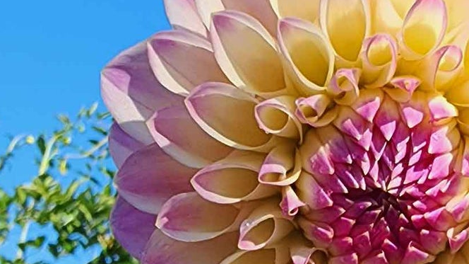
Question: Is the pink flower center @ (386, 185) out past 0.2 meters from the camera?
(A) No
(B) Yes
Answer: B

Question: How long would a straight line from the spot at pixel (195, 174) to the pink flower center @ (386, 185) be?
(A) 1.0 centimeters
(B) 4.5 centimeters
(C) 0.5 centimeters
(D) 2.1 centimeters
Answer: B

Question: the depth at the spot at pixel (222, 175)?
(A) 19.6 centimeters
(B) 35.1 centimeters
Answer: B

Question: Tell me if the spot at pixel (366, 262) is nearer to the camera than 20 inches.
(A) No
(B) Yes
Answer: B

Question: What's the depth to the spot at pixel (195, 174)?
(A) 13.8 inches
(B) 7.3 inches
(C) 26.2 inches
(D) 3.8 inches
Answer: A

